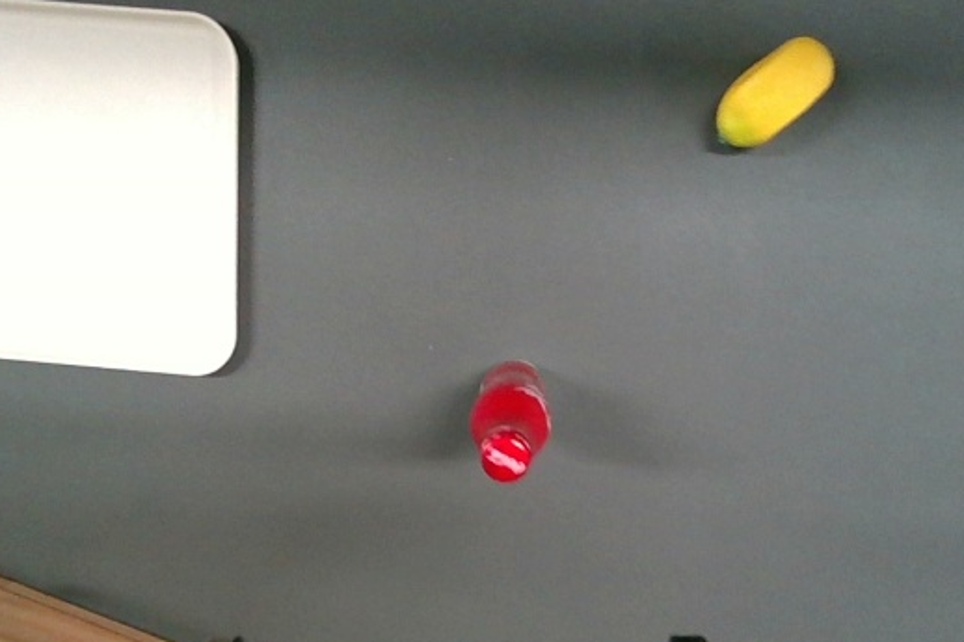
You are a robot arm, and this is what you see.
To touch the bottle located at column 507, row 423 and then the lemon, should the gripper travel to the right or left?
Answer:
right
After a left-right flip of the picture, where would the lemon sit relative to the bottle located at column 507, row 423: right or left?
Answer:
left
